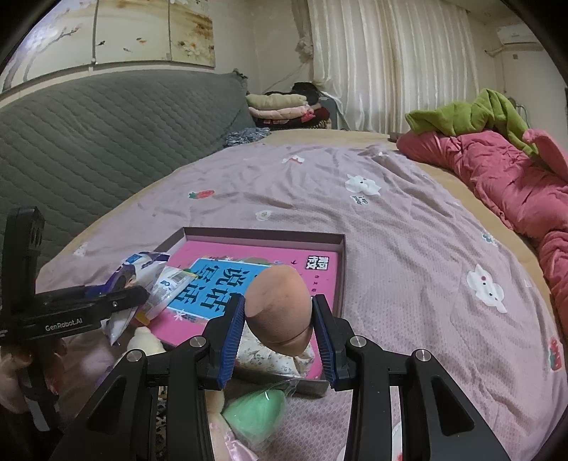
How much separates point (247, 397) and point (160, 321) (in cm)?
16.8

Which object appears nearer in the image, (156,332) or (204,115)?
(156,332)

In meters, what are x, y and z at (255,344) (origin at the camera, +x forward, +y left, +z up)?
(0.189, 0.023, -0.095)

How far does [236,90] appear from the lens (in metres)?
1.403

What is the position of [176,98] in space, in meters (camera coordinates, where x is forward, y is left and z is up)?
(0.861, 0.541, 0.752)

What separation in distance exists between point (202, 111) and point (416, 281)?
1.330 m

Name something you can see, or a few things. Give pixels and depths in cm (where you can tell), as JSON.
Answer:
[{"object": "grey padded headboard", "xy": [89, 135]}, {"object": "peach makeup sponge", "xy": [279, 309], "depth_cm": 10.2}]

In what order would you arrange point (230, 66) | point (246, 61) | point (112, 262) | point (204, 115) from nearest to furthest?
point (112, 262), point (204, 115), point (230, 66), point (246, 61)

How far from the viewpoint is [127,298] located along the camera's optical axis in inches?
6.28

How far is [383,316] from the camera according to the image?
0.221m

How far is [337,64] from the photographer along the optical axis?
187.7cm

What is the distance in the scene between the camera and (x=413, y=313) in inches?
8.56

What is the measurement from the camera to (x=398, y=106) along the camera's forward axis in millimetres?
1933

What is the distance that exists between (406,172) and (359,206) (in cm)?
27.0

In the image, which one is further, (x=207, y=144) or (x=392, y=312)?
(x=207, y=144)

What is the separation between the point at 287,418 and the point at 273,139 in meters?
1.426

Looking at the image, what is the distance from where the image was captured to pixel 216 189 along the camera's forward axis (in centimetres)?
59.9

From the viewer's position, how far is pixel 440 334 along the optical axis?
18.1cm
